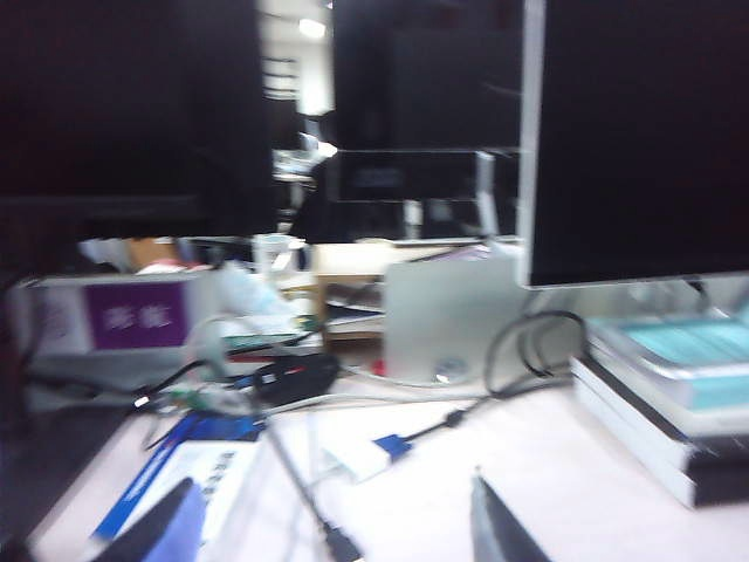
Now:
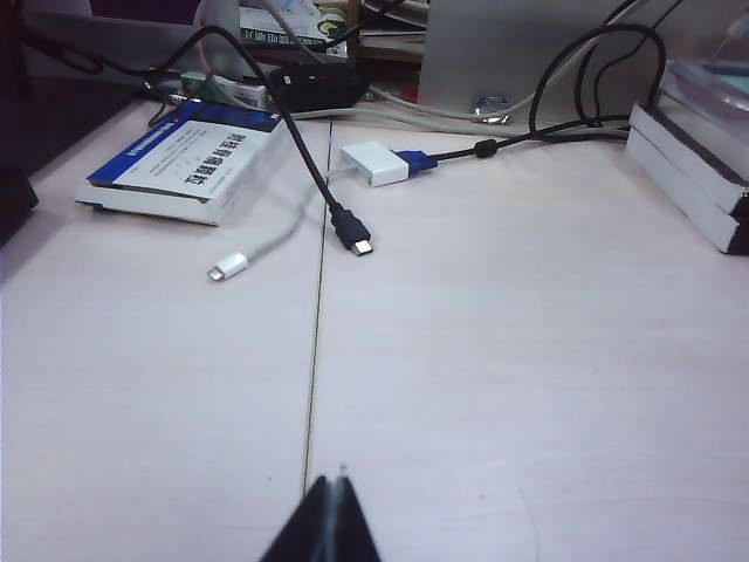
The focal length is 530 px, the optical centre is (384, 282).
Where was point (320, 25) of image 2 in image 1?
[291, 320]
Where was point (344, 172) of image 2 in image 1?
[328, 472]
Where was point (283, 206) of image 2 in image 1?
[275, 525]
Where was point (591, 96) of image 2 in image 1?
[533, 353]
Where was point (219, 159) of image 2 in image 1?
[213, 488]
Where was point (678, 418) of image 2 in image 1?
out of view
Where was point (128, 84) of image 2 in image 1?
[121, 405]
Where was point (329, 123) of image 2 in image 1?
[307, 411]
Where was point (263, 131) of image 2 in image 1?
[250, 442]
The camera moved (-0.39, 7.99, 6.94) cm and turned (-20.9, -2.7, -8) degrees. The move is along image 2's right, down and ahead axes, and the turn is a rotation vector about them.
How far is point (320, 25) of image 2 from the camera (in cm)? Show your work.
Same point in image 1: (291, 320)
Lens distortion: small
With the camera's turn undone = (291, 320) rotated by (20.9, 2.7, 8) degrees = (323, 111)
Shift in y = 111 - 25 = 86 px
Pixels from centre = 111 - 282 = -171 px
Depth = (focal length * move down - pixels from centre * move ahead) / shift = (530 * 7.99 - (-171) * 6.94) / 86 = (4234.7 - (-1186.74)) / 86 = 5421.44 / 86 = 63.0 cm
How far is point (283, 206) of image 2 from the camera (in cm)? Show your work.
Same point in image 1: (275, 525)
Lens distortion: small
With the camera's turn undone = (275, 525) rotated by (20.9, 2.7, 8) degrees = (292, 302)
Shift in y = 302 - 206 = 96 px
Pixels from centre = 302 - 282 = 20 px
Depth = (focal length * move down - pixels from centre * move ahead) / shift = (530 * 7.99 - 20 * 6.94) / 96 = (4234.7 - 138.8) / 96 = 4095.9 / 96 = 42.7 cm
